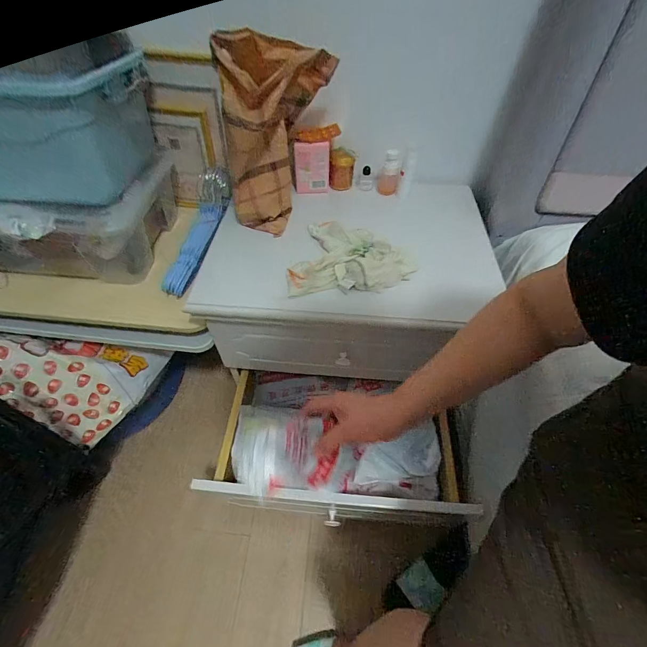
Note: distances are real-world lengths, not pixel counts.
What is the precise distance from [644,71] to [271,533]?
102.0 centimetres

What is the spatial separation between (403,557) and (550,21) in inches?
38.45

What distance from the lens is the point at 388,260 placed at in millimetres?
521

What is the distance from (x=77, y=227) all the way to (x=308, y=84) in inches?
16.60

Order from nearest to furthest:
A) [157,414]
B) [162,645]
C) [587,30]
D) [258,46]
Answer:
1. [258,46]
2. [587,30]
3. [162,645]
4. [157,414]

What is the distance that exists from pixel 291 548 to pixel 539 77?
102.2cm

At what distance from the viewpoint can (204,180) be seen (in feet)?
1.847

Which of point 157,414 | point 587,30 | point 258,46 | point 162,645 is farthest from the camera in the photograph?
point 157,414

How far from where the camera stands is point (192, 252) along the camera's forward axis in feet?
1.986

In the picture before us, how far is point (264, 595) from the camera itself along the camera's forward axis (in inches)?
25.56

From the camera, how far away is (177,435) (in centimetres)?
87.3

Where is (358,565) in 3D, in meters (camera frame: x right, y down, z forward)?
(0.072, 0.499, 0.684)

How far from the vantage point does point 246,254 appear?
2.047ft

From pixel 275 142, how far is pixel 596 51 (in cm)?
58.4

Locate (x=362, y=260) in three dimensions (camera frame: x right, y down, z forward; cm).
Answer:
(6.0, -9.8, 51.8)

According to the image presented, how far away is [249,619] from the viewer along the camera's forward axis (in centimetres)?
63.0

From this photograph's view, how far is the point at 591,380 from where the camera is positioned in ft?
1.404

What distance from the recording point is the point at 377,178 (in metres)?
0.690

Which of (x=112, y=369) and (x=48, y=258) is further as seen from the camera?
(x=112, y=369)

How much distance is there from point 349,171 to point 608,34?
472 millimetres

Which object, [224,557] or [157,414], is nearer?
[224,557]

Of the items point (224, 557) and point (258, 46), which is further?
point (224, 557)

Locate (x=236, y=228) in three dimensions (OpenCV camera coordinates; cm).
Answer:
(-15.8, -17.2, 60.5)
